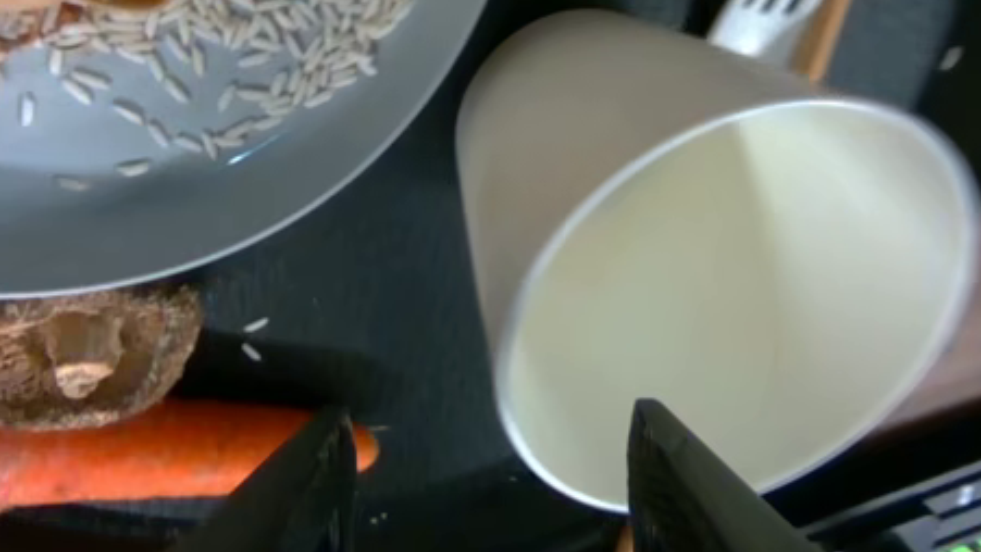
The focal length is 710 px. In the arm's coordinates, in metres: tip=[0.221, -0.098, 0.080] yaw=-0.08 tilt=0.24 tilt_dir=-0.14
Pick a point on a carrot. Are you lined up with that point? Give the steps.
Carrot: at (40, 459)
Going straight down, the gripper lands at: (410, 166)
Gap right in the image ≈ -0.089 m
Gap up in the image ≈ -0.052 m
Image right, in the arm's axes = (cos(yaw), sin(yaw)) = (cos(-0.08), sin(-0.08)) = (0.997, -0.080)
Image up, in the arm's axes = (-sin(yaw), cos(yaw)) = (0.080, 0.997)
Move = gap right × image right + gap up × image up = -0.089 × (0.997, -0.080) + (-0.052) × (0.080, 0.997) = (-0.093, -0.045) m
New position = tip + move = (0.221, -0.098) + (-0.093, -0.045) = (0.128, -0.143) m
Length of the move = √((-0.093)² + (-0.045)²) = 0.103 m
Lined up (within 0.02 m)? 0.103 ≥ 0.02, so no
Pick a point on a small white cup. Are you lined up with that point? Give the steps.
Small white cup: at (714, 296)
Going straight down, the gripper lands at: (410, 166)
Gap right in the image ≈ 0.055 m
Gap up in the image ≈ -0.012 m
Image right, in the arm's axes = (cos(yaw), sin(yaw)) = (cos(-0.08), sin(-0.08)) = (0.997, -0.080)
Image up, in the arm's axes = (-sin(yaw), cos(yaw)) = (0.080, 0.997)
Move = gap right × image right + gap up × image up = 0.055 × (0.997, -0.080) + (-0.012) × (0.080, 0.997) = (0.054, -0.016) m
New position = tip + move = (0.221, -0.098) + (0.054, -0.016) = (0.275, -0.114) m
Length of the move = √(0.054² + (-0.016)²) = 0.056 m
Lined up (within 0.02 m)? 0.056 ≥ 0.02, so no
